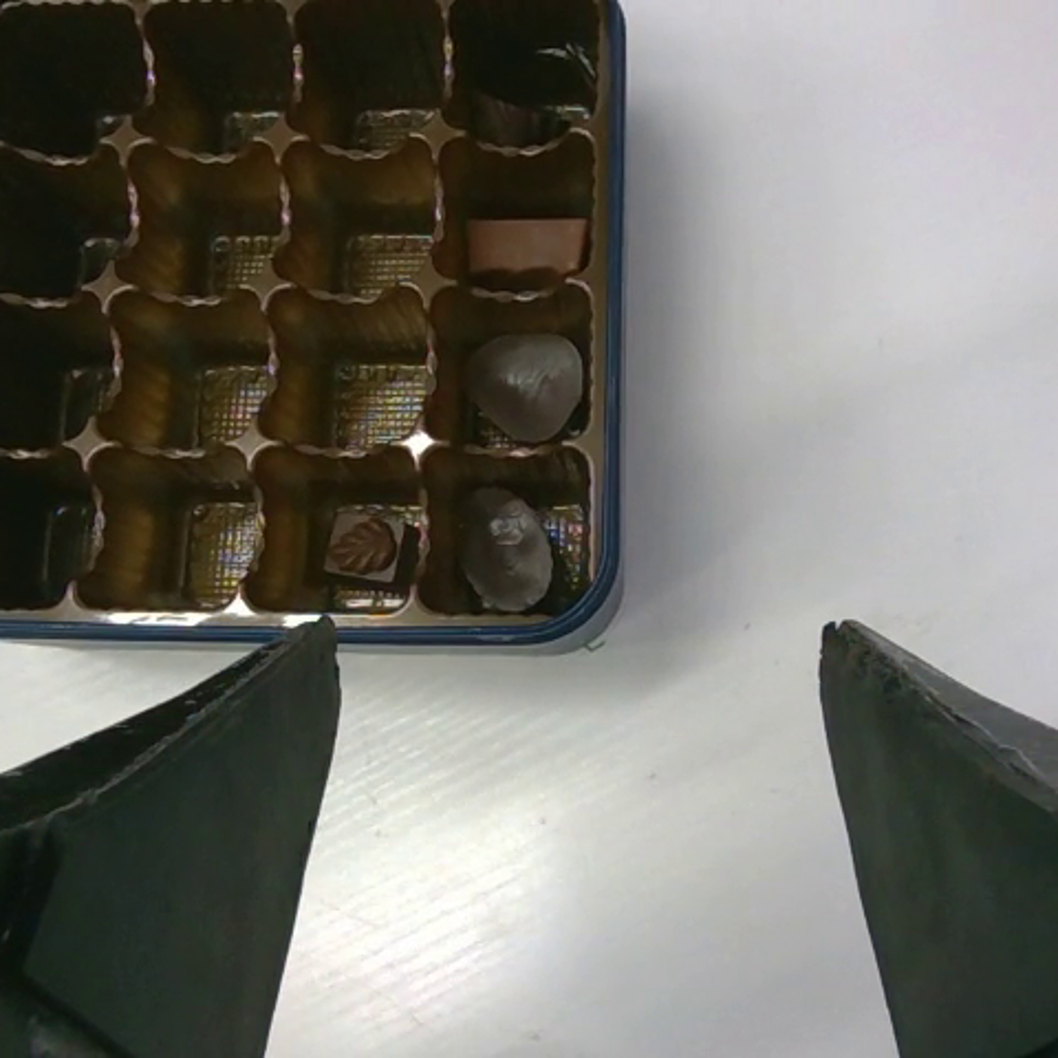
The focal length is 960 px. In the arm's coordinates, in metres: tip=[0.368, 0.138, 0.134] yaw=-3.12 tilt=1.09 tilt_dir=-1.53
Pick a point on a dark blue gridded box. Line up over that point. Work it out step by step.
Dark blue gridded box: at (276, 197)
Where the gripper would land: (591, 679)
Error right in the picture ≈ -0.092 m
Error up in the picture ≈ 0.139 m
Picture right, in the arm's axes = (cos(yaw), sin(yaw)) = (cos(-3.12), sin(-3.12)) = (-1.000, -0.022)
Picture up, in the arm's axes = (-sin(yaw), cos(yaw)) = (0.022, -1.000)
Move = error right * picture right + error up * picture up = -0.092 * (-1.000, -0.022) + 0.139 * (0.022, -1.000) = (0.095, -0.137) m
New position = tip + move = (0.368, 0.138) + (0.095, -0.137) = (0.463, 0.001) m
Length of the move = sqrt(0.095^2 + (-0.137)^2) = 0.167 m
Lined up already (within 0.02 m)? 0.167 >= 0.02, so no
